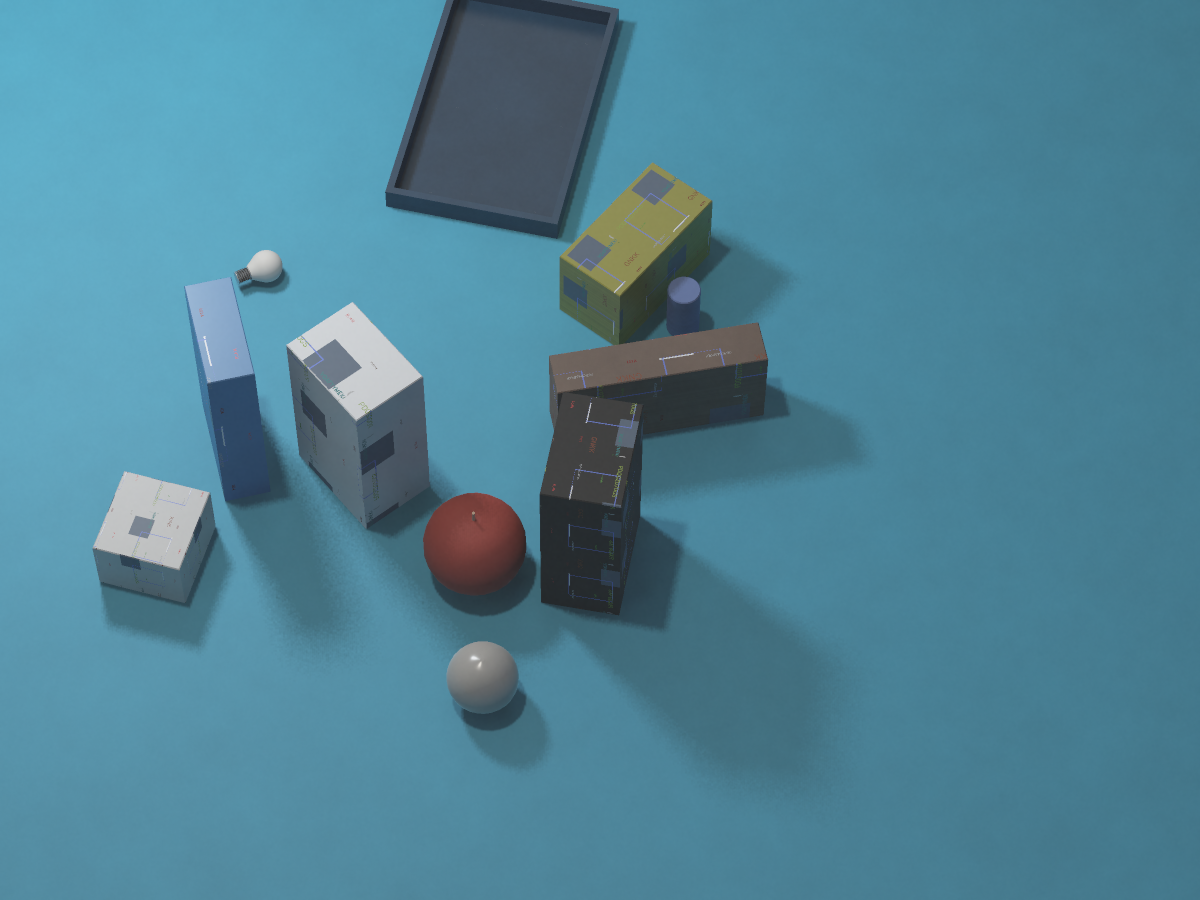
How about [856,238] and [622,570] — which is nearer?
[622,570]

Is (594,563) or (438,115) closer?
(594,563)

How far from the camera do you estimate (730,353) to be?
293.8cm

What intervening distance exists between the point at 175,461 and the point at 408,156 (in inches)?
14.12

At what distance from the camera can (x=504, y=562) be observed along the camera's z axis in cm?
286.6

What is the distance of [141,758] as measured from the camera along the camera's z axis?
2835 mm

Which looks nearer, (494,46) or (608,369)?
(608,369)

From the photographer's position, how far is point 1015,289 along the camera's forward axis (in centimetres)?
307.6

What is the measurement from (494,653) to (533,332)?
1.122 ft

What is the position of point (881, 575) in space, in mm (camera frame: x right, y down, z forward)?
(227, 101, 2927)

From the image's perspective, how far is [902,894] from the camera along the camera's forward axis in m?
2.778

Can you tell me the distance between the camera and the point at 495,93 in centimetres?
317.9

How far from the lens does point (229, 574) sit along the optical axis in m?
2.923

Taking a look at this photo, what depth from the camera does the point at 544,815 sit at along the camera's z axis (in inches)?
110.69

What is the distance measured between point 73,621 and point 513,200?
1.768ft

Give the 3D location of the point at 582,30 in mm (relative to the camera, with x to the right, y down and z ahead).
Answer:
(-15, -371, 3216)

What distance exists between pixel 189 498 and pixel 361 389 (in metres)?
0.182

